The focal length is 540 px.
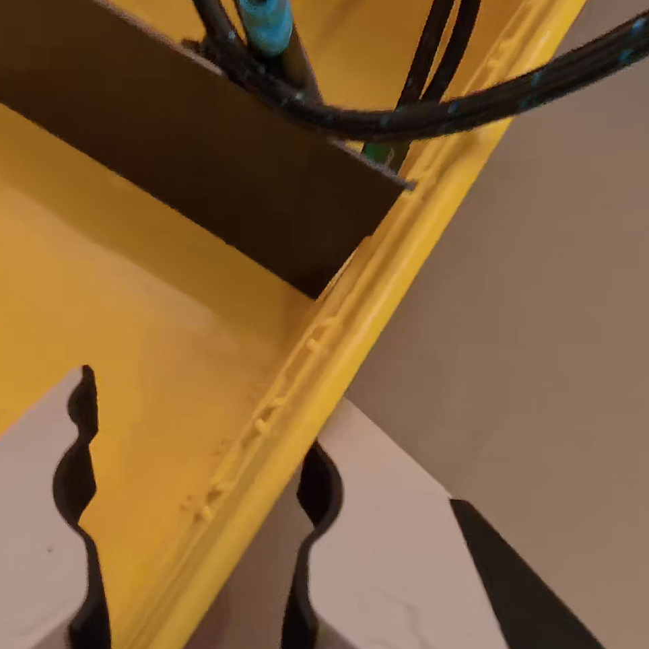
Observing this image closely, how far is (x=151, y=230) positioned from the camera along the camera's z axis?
0.210m

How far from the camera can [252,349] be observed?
0.671 feet

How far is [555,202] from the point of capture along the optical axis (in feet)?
0.869

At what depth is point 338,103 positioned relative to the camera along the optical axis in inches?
9.79

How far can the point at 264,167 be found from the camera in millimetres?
167
